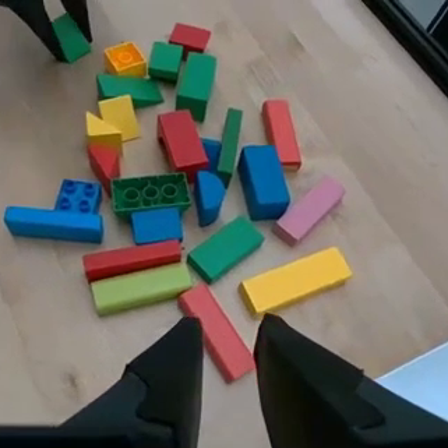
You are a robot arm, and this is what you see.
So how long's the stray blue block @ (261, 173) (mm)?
67

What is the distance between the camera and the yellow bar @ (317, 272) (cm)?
36.7

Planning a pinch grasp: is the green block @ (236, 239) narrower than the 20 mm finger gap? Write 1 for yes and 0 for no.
0

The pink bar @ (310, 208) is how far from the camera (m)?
0.394

